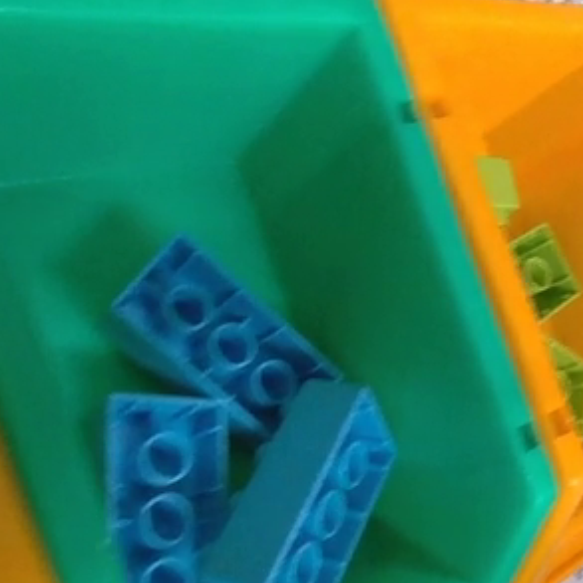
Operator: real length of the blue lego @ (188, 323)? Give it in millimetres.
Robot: I make the blue lego @ (188, 323) about 53 millimetres.
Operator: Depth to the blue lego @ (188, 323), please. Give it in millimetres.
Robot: Close to 218 millimetres.
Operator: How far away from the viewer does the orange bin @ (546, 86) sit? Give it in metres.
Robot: It's 0.28 metres away.
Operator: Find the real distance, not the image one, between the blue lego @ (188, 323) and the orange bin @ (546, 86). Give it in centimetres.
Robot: About 16 centimetres, straight-line.
